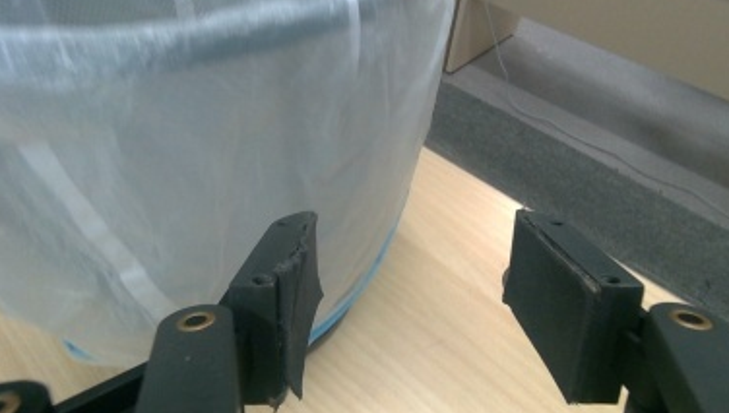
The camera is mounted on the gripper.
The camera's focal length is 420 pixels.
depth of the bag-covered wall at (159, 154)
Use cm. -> around 11.7cm
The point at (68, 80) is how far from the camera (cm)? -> around 9.7cm
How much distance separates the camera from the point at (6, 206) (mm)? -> around 117mm
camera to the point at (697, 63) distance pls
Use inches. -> around 44.8in
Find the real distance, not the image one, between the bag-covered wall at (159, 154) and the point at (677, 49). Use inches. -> around 57.3in
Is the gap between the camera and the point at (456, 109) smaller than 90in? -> yep
